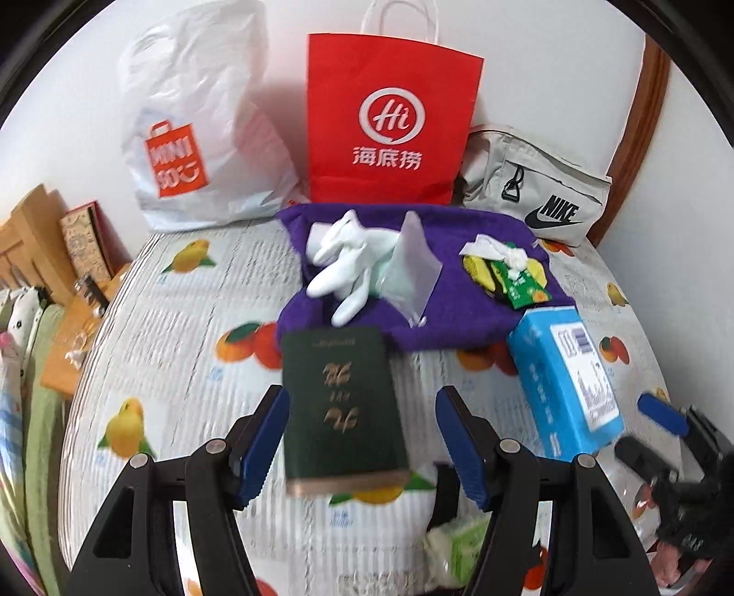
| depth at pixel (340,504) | 18.8 centimetres |
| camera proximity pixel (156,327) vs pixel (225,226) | pixel (156,327) |
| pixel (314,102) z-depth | 28.5 centimetres |
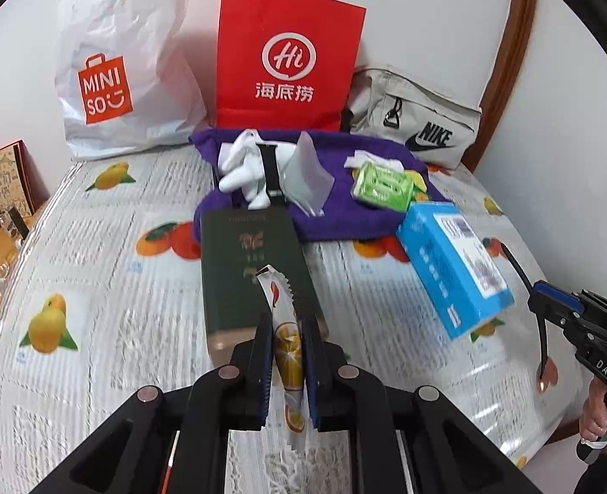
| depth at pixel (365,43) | 43.4 centimetres |
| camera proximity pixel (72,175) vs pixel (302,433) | pixel (302,433) |
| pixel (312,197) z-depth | 32.8 centimetres |
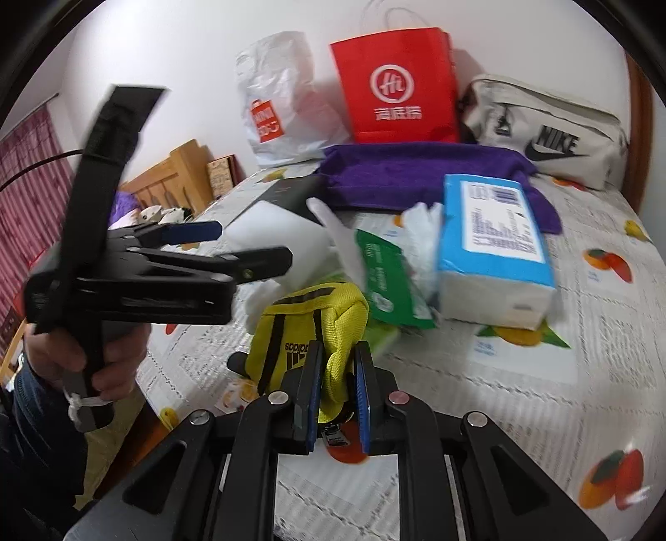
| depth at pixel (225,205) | 49.2 centimetres |
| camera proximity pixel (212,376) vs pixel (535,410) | pixel (535,410) |
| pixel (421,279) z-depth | 20.4 centimetres |
